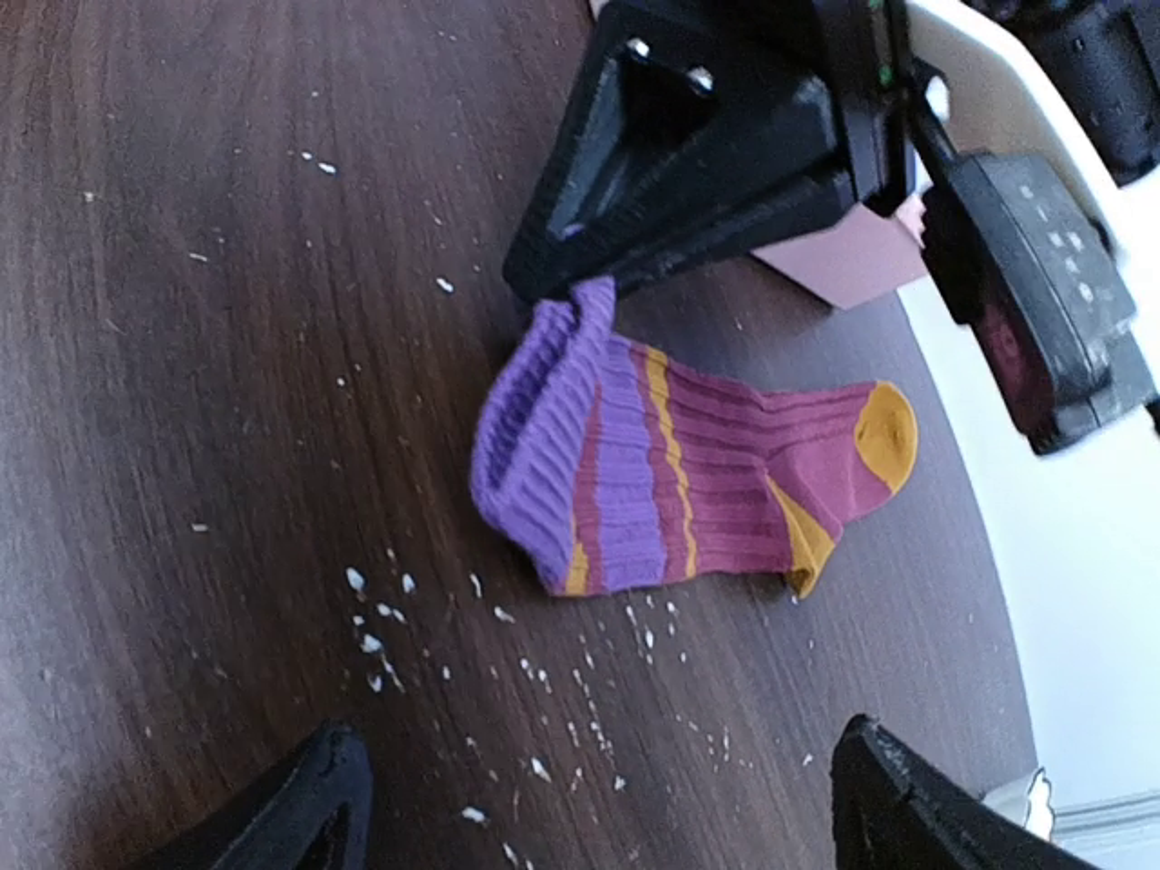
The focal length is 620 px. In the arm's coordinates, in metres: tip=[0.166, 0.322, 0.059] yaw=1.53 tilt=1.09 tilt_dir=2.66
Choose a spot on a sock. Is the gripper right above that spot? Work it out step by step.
Sock: at (638, 470)
Where the gripper would land: (461, 753)
Gap right in the image ≈ 0.053 m
Gap up in the image ≈ 0.086 m
Image right, in the arm's axes = (cos(yaw), sin(yaw)) = (cos(1.53), sin(1.53)) = (0.041, 0.999)
Image up, in the arm's axes = (-sin(yaw), cos(yaw)) = (-0.999, 0.041)
Move = gap right * image right + gap up * image up = 0.053 * (0.041, 0.999) + 0.086 * (-0.999, 0.041) = (-0.084, 0.056) m
Goal = tip + move = (0.166, 0.322) + (-0.084, 0.056) = (0.082, 0.378) m
Distance to move = sqrt((-0.084)^2 + 0.056^2) = 0.101 m
Lined up (within 0.02 m)? 0.101 >= 0.02, so no
